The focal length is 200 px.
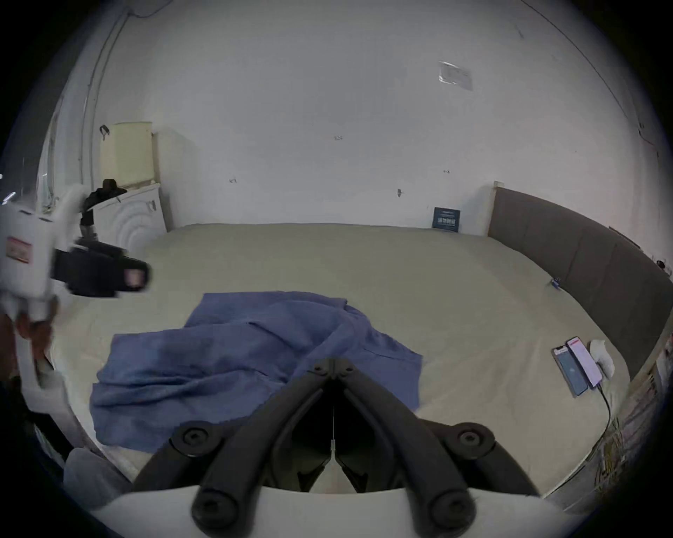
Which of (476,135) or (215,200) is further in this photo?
(215,200)

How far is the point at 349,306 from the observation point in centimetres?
41.8

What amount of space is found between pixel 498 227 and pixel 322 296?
3.451 feet

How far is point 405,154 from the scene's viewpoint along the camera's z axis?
2.974ft

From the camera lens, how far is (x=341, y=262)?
2.022 ft

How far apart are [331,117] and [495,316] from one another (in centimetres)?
109.7

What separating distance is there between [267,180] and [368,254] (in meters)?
0.759

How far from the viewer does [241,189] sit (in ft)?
3.444

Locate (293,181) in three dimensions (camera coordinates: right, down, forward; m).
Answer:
(-0.238, -0.486, 1.018)

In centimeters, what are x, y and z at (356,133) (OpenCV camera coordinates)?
(10.2, -70.6, 87.6)

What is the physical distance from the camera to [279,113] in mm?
833

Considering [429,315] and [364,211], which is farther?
[364,211]

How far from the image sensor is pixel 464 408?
209 mm

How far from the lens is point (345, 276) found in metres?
0.542

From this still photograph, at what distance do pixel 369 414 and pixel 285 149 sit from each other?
1162mm

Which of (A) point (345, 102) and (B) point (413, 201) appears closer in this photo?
(A) point (345, 102)

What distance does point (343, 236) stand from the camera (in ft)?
2.777

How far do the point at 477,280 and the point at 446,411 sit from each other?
451 millimetres

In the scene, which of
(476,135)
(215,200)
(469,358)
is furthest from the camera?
(215,200)

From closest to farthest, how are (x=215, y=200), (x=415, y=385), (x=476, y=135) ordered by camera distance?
1. (x=415, y=385)
2. (x=476, y=135)
3. (x=215, y=200)

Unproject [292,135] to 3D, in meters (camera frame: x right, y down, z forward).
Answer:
(-0.238, -0.717, 0.897)

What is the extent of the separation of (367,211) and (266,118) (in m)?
0.782

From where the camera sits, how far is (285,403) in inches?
2.54
